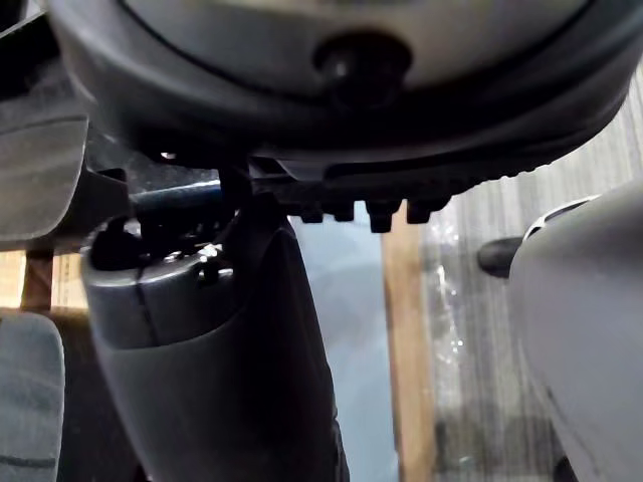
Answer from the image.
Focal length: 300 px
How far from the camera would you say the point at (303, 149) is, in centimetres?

Looks like 5.1 centimetres.

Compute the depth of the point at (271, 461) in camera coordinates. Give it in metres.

Estimated at 0.062 metres.

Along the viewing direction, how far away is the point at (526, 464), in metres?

Its depth is about 0.558 metres.

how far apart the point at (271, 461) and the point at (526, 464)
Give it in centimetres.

Roughly 72.3 centimetres in a straight line.

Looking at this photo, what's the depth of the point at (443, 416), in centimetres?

About 61.6 centimetres from the camera.

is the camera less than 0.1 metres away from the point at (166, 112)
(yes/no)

Yes.

